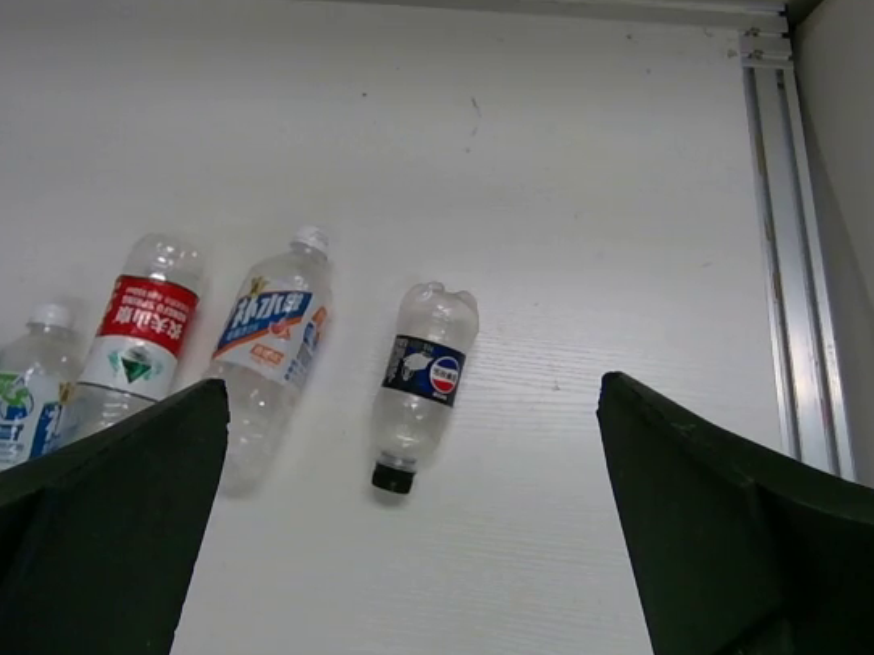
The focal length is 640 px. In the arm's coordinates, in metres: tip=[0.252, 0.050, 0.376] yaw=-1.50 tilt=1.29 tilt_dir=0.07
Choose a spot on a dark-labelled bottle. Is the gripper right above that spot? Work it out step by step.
Dark-labelled bottle: pixel (418, 381)
Going straight down, the gripper lands at: (434, 523)
Offset right in the image ≈ -0.011 m
Offset up in the image ≈ 0.091 m
Image right, in the arm's axes = (cos(yaw), sin(yaw)) = (cos(-1.50), sin(-1.50)) = (0.071, -0.997)
Image up, in the arm's axes = (-sin(yaw), cos(yaw)) = (0.997, 0.071)
Move = offset right · image right + offset up · image up = -0.011 · (0.071, -0.997) + 0.091 · (0.997, 0.071) = (0.090, 0.017) m
Goal = tip + move = (0.252, 0.050) + (0.090, 0.017) = (0.342, 0.067) m
Distance to move = √(0.090² + 0.017²) = 0.092 m
Lined up (within 0.02 m)? 0.092 ≥ 0.02, so no
